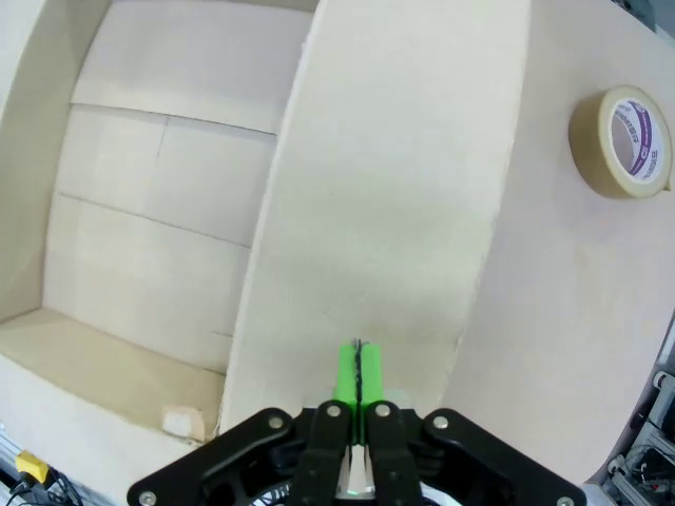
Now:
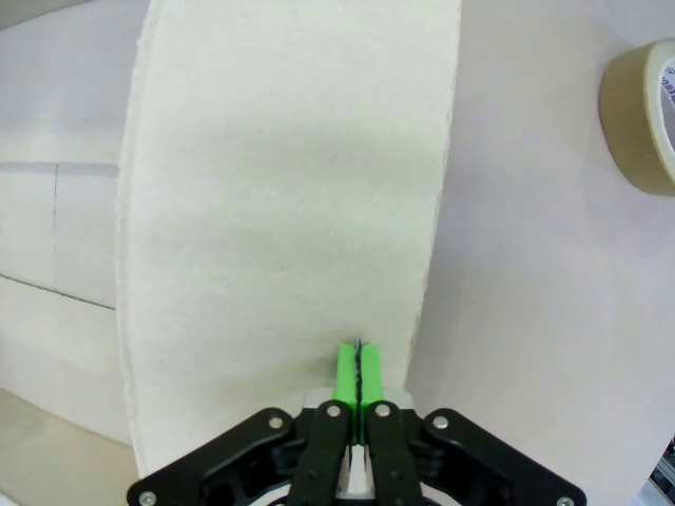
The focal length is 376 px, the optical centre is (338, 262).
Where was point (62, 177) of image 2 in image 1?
[171, 127]
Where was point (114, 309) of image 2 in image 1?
[199, 235]
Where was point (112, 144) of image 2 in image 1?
[223, 110]
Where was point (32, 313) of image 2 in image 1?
[113, 235]
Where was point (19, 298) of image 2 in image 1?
[102, 222]
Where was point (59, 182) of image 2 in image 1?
[168, 131]
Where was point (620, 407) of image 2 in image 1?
[584, 367]
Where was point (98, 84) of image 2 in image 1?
[216, 64]
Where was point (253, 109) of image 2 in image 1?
[371, 95]
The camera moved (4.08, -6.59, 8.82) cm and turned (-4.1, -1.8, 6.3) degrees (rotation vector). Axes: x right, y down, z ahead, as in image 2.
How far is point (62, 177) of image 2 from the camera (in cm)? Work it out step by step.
In image 1: (171, 127)
Lens distortion: too large to triangulate
Estimated depth: about 21.0 cm
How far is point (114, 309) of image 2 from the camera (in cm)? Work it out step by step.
In image 1: (199, 235)
Lens distortion: too large to triangulate
Estimated depth: about 22.8 cm
